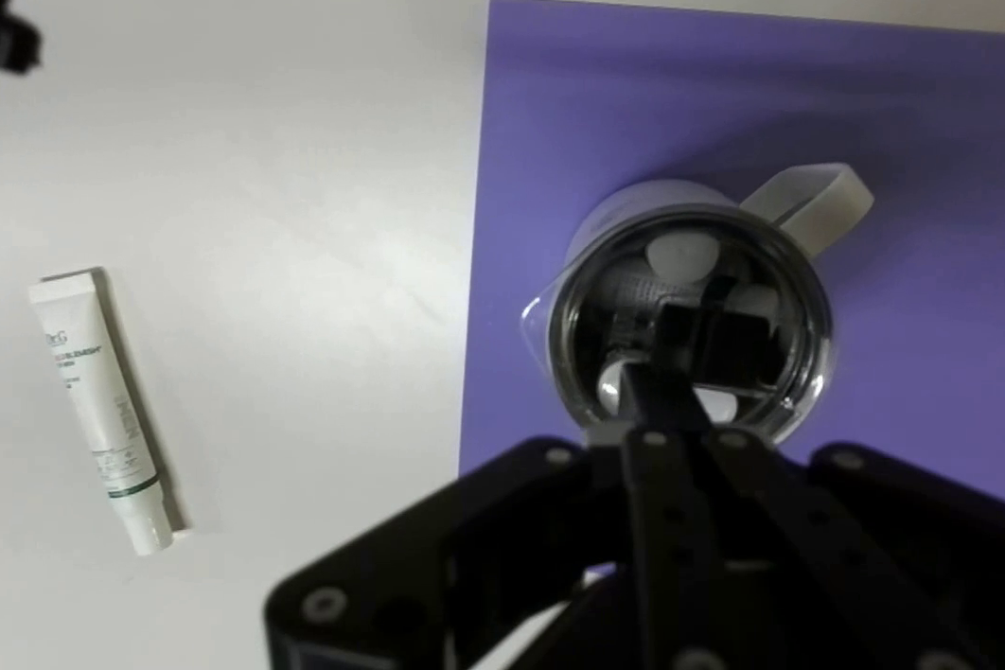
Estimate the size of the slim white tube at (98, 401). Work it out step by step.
True span ≈ 14.3 cm
Edge pixels: (58, 278), (148, 553)
Apparent span = √((148 - 58)² + (553 - 278)²) = 289 px
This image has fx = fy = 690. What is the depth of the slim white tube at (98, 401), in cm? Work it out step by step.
Distance from the camera = focal length × true span / apparent span = 690 × 14.3 / 289 = 34.1 cm
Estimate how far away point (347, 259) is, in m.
0.32
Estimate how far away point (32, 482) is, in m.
0.37
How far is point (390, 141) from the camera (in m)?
0.30
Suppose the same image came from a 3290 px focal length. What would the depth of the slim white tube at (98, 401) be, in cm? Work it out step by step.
Distance from the camera = focal length × true span / apparent span = 3290 × 14.3 / 289 = 162.8 cm
